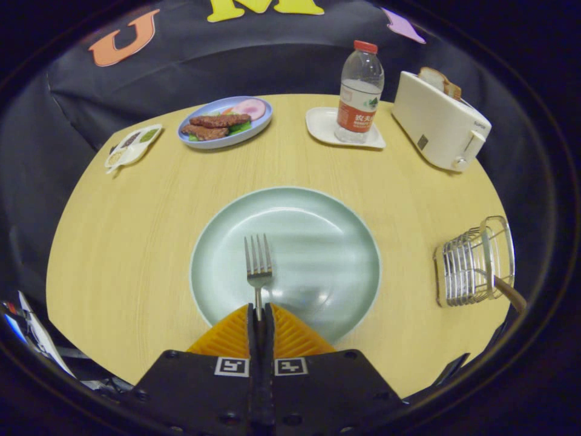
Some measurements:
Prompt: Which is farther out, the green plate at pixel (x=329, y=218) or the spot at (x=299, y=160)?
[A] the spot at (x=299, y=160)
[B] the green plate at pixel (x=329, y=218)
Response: [A] the spot at (x=299, y=160)

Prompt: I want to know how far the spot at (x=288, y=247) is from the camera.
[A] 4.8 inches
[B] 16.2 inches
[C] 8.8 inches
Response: [C] 8.8 inches

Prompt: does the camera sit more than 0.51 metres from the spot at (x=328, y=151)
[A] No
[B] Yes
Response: [A] No

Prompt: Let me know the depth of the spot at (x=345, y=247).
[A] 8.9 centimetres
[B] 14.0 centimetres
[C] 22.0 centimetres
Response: [C] 22.0 centimetres

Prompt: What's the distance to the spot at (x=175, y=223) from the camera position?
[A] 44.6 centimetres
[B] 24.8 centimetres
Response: [B] 24.8 centimetres

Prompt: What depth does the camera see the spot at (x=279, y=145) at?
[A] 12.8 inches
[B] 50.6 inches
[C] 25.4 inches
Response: [A] 12.8 inches

